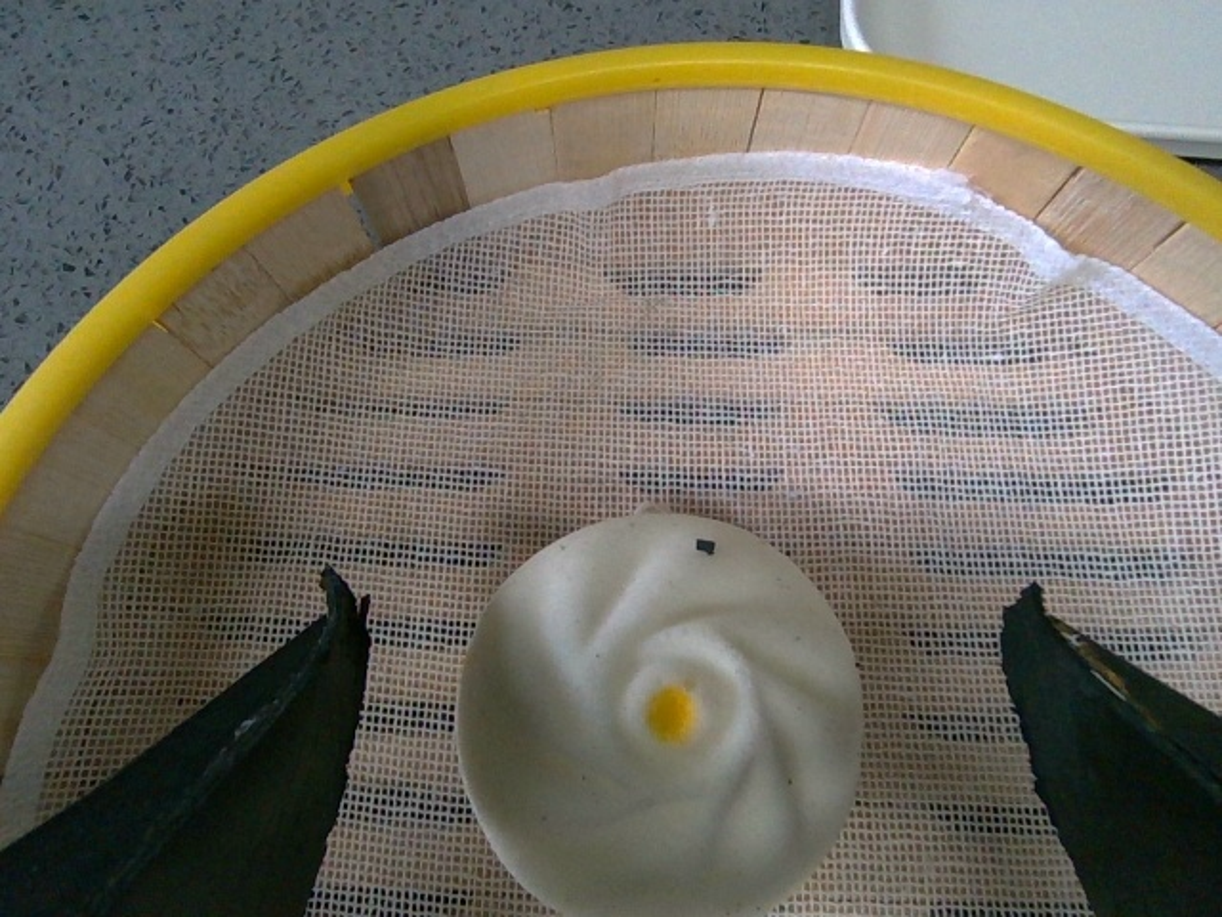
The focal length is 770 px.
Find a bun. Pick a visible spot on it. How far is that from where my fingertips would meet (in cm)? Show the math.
Where the fingertips would meet: at (676, 630), depth ≈ 10.2 cm
Bun: at (659, 734), depth ≈ 8.8 cm
Forward = object depth - fingertip depth = 8.8 - 10.2 = -1.4 cm
Right of the fingertips ≈ -0.3 cm
Down from the fingertips ≈ 0.9 cm
Distance = √(forward² + right² + down²) = √((-1.4)² + (-0.3)² + 0.9²) = 1.7 cm
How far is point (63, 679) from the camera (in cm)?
10.5
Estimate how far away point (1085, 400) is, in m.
0.131
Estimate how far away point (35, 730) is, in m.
0.103
